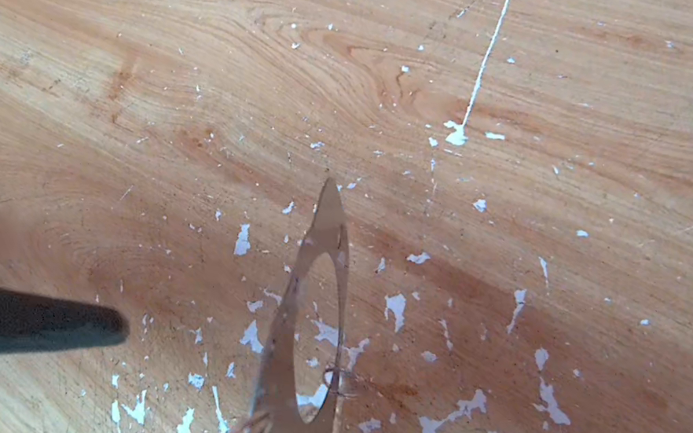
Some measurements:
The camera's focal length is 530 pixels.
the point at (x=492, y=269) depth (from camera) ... 29.7 centimeters.
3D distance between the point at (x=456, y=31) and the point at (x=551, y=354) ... 19.9 centimeters.
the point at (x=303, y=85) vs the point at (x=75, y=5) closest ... The point at (x=303, y=85).
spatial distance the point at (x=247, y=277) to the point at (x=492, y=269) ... 13.4 centimeters.
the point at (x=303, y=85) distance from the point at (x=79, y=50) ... 19.6 centimeters.
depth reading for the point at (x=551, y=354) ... 27.7 centimeters.
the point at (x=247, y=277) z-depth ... 30.6 centimeters.
